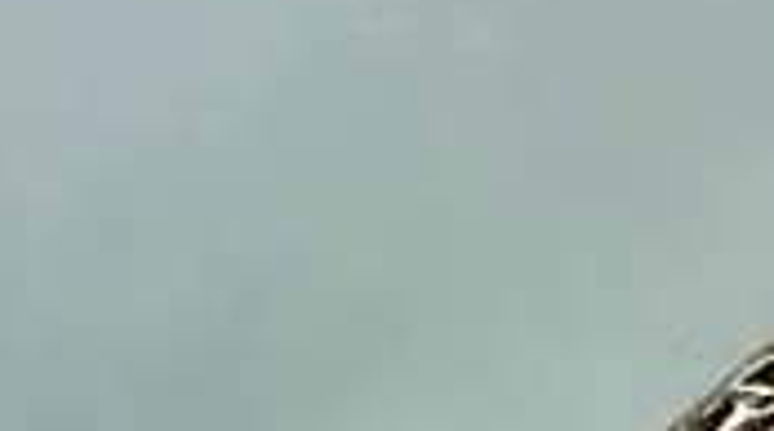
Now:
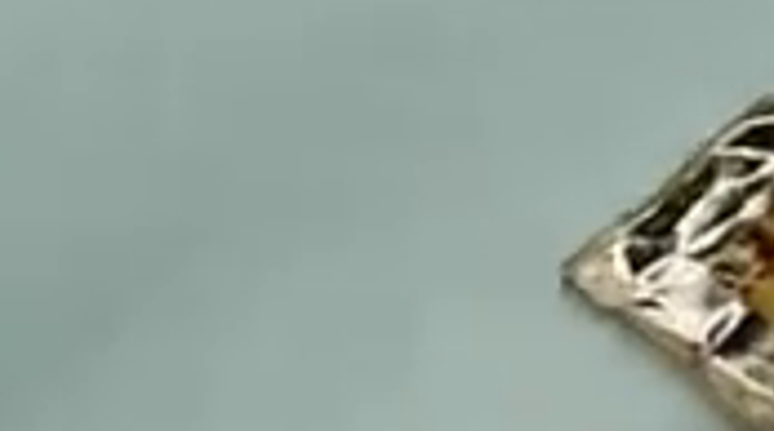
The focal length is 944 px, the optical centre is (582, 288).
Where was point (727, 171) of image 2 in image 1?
[743, 405]
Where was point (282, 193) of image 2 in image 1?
[325, 395]
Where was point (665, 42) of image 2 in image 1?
[690, 273]
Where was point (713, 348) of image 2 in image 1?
out of view
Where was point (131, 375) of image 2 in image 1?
out of view
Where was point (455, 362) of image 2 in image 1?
out of view
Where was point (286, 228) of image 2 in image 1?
out of view
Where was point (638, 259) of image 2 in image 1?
out of view
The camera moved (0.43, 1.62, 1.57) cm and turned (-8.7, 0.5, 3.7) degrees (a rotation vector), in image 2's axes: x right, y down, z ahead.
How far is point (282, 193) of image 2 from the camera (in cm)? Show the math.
Same point in image 1: (325, 395)
Lens distortion: too large to triangulate
Estimated depth ≈ 18.9 cm
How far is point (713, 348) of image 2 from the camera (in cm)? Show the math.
Same point in image 1: out of view, so can't triangulate
Estimated depth ≈ 16.4 cm
